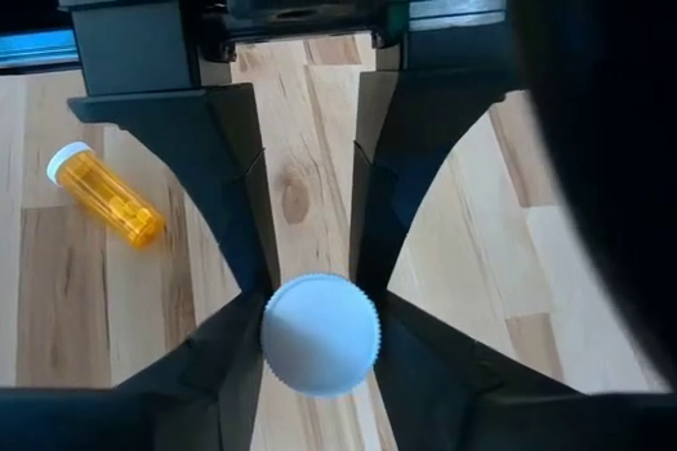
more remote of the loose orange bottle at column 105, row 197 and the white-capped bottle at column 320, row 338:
loose orange bottle
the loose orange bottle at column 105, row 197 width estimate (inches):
1
